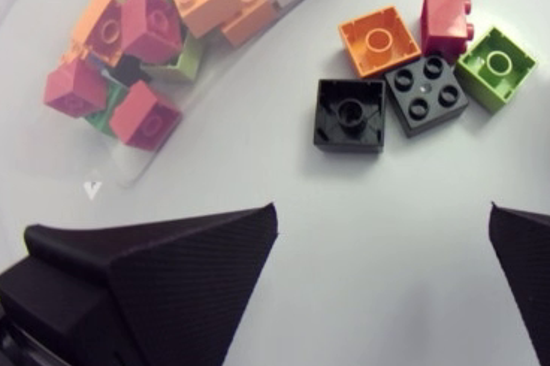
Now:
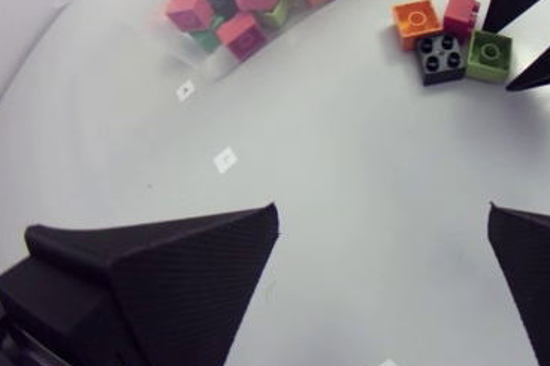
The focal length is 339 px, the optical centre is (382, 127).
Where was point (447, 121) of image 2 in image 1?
[453, 188]
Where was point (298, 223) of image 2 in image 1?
[283, 349]
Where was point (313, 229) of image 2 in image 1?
[303, 354]
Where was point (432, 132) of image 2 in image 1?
[435, 207]
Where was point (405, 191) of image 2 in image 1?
[412, 293]
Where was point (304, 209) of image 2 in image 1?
[286, 333]
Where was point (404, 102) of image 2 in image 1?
[388, 170]
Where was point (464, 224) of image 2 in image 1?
[492, 315]
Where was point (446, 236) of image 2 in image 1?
[472, 334]
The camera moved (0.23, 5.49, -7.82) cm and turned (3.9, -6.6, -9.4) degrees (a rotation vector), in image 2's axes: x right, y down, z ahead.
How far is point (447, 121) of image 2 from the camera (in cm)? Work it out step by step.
Same point in image 1: (453, 188)
Lens distortion: small
Without the rotation = (453, 188) rotated by (-3.9, 6.6, 9.4) degrees = (483, 229)
Parallax in y = 229 − 121 = 108 px
Pixels from centre = 229 − 127 = 102 px
Depth = (focal length × move down − pixels from centre × move ahead) / parallax = (339 × 5.49 − 102 × (-7.82)) / 108 = (1861.11 − (-797.64)) / 108 = 2658.75 / 108 = 24.6 cm
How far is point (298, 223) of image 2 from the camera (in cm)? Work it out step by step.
Same point in image 1: (283, 349)
Lens distortion: too large to triangulate
Depth ≈ 22.7 cm
